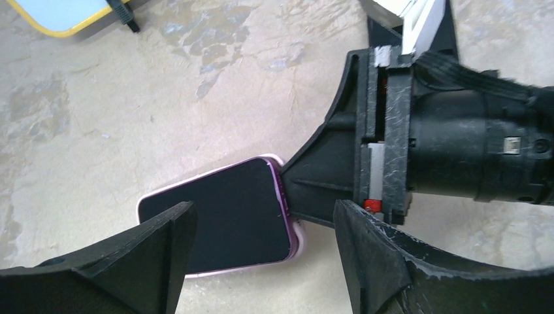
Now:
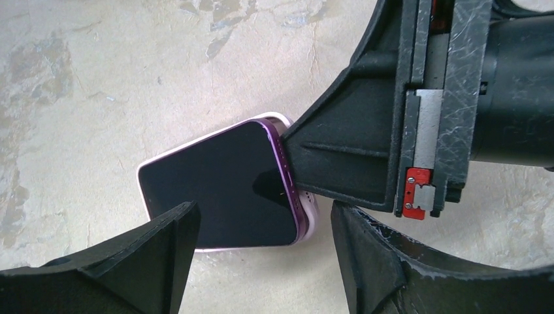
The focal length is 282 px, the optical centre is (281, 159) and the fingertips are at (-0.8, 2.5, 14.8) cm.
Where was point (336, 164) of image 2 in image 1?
[317, 196]
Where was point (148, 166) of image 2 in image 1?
[150, 198]
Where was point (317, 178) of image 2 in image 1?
[304, 207]
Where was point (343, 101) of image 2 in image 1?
[321, 147]
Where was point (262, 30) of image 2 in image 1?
[247, 73]
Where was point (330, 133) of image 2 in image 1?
[313, 172]
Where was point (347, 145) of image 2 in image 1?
[325, 181]
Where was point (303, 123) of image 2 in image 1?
[293, 163]
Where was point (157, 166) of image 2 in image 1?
[159, 198]
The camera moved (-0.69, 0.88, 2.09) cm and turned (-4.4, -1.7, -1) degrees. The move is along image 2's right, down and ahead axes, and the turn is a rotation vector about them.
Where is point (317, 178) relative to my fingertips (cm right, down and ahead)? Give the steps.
Match in image 1: (304, 207)
Lens distortion: small
Corrected for the turn = (304, 207) rotated by (4.4, 1.7, 1) degrees = (312, 186)
Parallax in y = 186 − 178 = 8 px, too small to triangulate
Estimated depth ≈ 14.4 cm
Right of the camera = (x − centre x) × depth ÷ focal length = (317 − 281) × 14.4 ÷ 282 = 1.8 cm
Down from the camera = (y − centre y) × depth ÷ focal length = (178 − 159) × 14.4 ÷ 282 = 1.0 cm
From the fingertips = (right, down, depth) − fingertips = (1.8, 1.0, 14.4) − (-0.8, 2.5, 14.8) = (2.6, -1.5, -0.4) cm
Would the fingertips close on that exact spot? maybe
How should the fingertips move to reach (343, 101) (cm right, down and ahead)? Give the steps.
Match in image 1: (321, 147)
Lens distortion: small
Corrected for the turn = (321, 147) rotated by (4.4, 1.7, 1) degrees = (330, 126)
Parallax in y = 126 − 101 = 25 px
Pixels from centre = 126 − 159 = -33 px
Depth = (focal length × move down − pixels from centre × move ahead) ÷ parallax = (282 × 0.88 − (-33) × 2.09) ÷ 25 = (248.16 − (-68.97)) ÷ 25 = 317.13 ÷ 25 = 12.7 cm
Right of the camera = (x − centre x) × depth ÷ focal length = (343 − 281) × 12.7 ÷ 282 = 2.8 cm
Down from the camera = (y − centre y) × depth ÷ focal length = (101 − 159) × 12.7 ÷ 282 = -2.6 cm
From the fingertips = (right, down, depth) − fingertips = (2.8, -2.6, 12.7) − (-0.8, 2.5, 14.8) = (3.6, -5.1, -2.1) cm
Would the fingertips close on that exact spot? no
